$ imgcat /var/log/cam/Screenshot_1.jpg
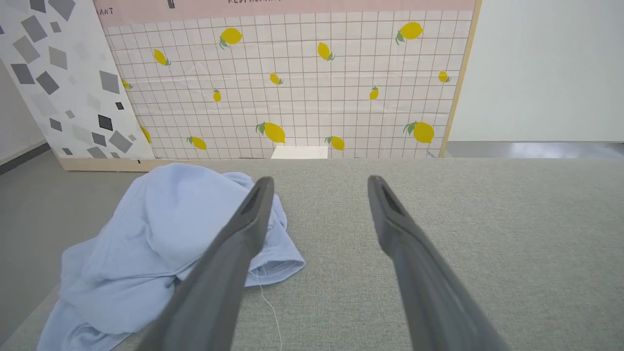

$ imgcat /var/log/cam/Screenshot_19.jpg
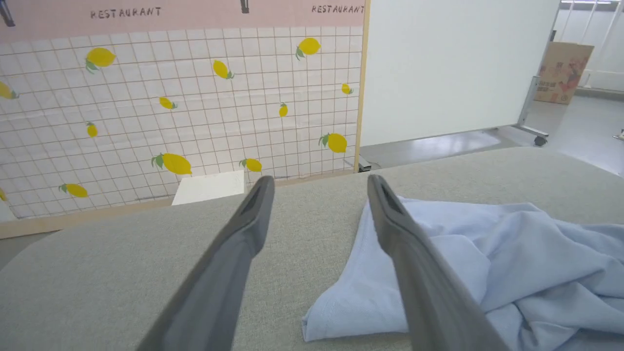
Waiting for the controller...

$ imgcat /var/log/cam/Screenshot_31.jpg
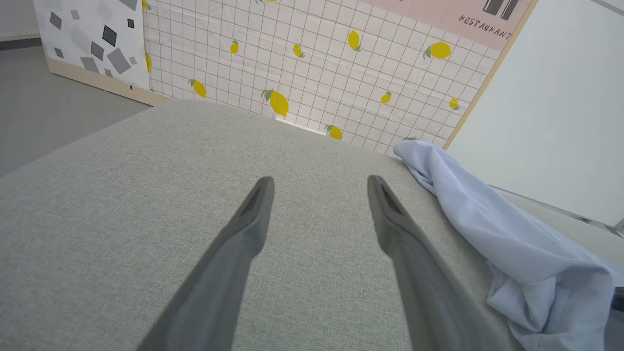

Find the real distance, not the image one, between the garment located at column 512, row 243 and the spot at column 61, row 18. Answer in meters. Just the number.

1.598

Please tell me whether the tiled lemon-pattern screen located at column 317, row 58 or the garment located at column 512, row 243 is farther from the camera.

tiled lemon-pattern screen

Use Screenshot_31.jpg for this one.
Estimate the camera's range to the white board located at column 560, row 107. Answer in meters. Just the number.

0.928

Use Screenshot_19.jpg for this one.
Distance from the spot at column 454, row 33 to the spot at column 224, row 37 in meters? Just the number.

0.978

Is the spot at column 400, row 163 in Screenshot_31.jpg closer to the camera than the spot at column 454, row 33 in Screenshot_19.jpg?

yes

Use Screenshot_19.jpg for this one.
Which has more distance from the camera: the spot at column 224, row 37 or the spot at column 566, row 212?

spot at column 224, row 37

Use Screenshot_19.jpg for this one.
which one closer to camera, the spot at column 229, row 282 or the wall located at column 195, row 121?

spot at column 229, row 282

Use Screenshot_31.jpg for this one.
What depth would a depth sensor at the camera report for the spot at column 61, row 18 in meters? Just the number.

0.934

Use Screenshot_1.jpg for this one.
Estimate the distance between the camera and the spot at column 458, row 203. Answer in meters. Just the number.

0.325

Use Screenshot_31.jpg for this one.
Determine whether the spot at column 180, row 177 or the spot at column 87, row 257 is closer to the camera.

spot at column 87, row 257

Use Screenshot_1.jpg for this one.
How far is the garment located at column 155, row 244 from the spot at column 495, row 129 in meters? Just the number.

1.324

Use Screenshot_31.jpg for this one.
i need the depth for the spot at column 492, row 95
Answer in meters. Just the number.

0.956

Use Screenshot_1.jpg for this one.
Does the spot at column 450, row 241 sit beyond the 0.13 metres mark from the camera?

yes

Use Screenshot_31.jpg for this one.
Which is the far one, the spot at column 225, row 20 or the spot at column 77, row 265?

spot at column 225, row 20

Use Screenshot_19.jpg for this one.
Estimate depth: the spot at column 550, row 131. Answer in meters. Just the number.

1.482

